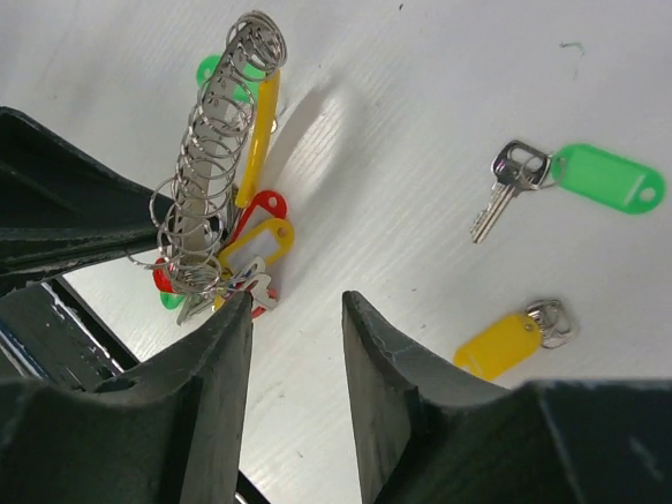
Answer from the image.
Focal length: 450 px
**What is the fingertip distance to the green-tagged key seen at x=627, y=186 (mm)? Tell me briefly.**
That's about 163 millimetres.

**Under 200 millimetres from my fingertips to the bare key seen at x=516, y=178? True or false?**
true

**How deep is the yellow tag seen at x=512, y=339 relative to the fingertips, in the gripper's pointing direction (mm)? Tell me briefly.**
The yellow tag seen at x=512, y=339: 22 millimetres.

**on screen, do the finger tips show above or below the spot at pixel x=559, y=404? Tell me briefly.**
The finger tips appear above the spot at pixel x=559, y=404 in the camera image.

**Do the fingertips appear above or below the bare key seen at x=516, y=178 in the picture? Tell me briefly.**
In the picture, the fingertips are below the bare key seen at x=516, y=178.

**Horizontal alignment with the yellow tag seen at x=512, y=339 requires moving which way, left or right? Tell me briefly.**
I'm going with right.

